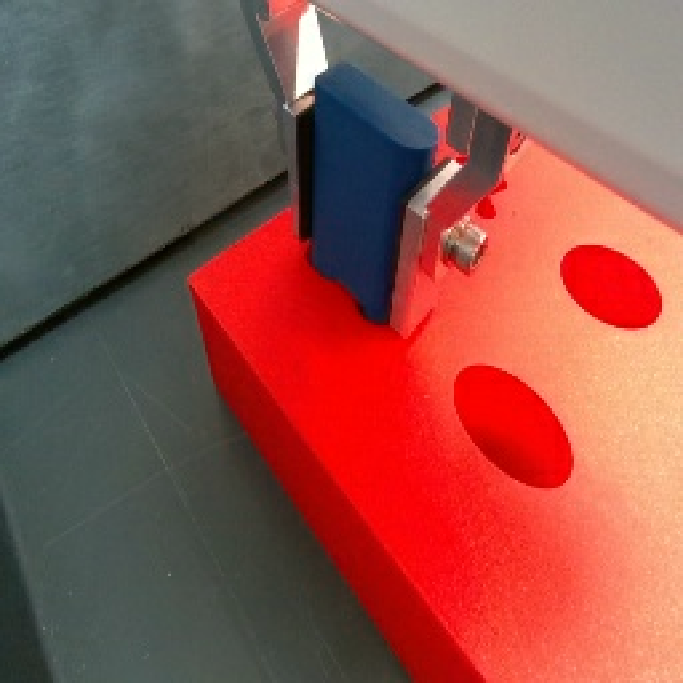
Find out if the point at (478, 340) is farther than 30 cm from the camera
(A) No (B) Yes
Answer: A
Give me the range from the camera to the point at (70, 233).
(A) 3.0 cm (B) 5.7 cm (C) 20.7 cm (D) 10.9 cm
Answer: C
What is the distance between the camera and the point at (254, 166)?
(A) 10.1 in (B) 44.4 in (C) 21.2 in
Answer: A
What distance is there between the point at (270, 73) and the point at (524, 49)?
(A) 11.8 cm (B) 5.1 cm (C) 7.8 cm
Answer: C
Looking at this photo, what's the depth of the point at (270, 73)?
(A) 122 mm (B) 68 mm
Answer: A
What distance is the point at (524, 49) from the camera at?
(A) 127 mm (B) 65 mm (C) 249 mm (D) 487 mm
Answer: B
